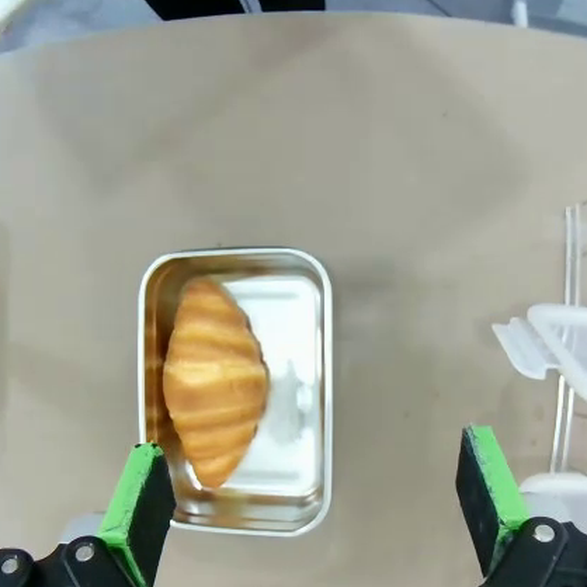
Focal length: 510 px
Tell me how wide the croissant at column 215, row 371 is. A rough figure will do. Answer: Best guess: 3 in.
